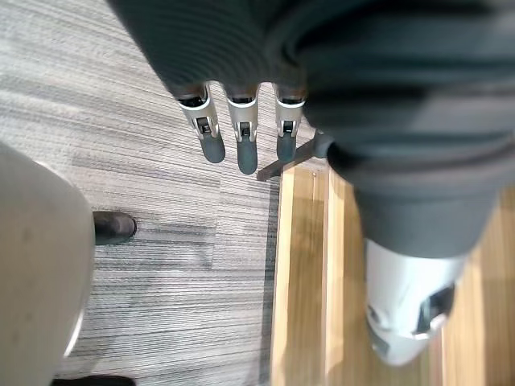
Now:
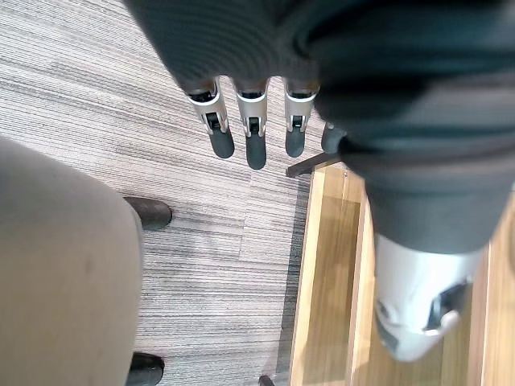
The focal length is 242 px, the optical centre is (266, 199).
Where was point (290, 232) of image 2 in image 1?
[264, 236]
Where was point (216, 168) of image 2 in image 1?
[183, 175]
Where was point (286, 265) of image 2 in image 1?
[262, 271]
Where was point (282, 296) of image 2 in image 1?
[259, 303]
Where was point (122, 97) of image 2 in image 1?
[78, 108]
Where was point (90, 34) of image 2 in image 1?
[43, 46]
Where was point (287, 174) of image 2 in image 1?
[258, 178]
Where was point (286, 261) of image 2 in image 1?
[261, 267]
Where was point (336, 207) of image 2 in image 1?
[307, 207]
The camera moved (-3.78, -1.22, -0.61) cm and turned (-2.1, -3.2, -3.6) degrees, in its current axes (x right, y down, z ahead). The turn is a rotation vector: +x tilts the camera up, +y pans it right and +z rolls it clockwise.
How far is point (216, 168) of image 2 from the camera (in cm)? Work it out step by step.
In image 1: (183, 175)
Lens distortion: small
With the camera's turn undone = (183, 175) rotated by (2.1, 3.2, 3.6) degrees = (199, 162)
Disparity in x = 199 - 216 = -17 px
Pixels from centre = 199 - 266 = -67 px
Depth = (focal length * move right - pixels from centre * move ahead) / disparity = (242 * (-3.78) - (-67) * (-0.61)) / (-17) = (-914.76 - 40.87) / (-17) = -955.63 / (-17) = 56.2 cm
